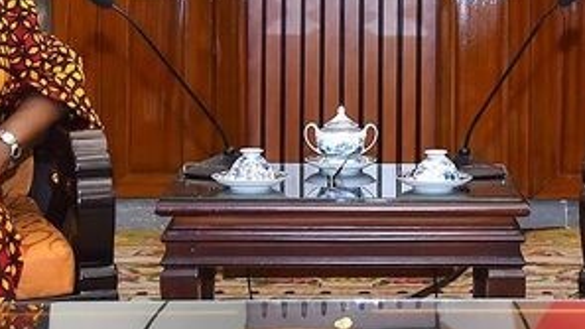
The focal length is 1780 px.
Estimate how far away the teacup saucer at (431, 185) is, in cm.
299.8
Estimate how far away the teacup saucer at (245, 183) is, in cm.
299.6
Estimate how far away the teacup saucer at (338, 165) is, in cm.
312.1
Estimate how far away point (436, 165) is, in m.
3.05
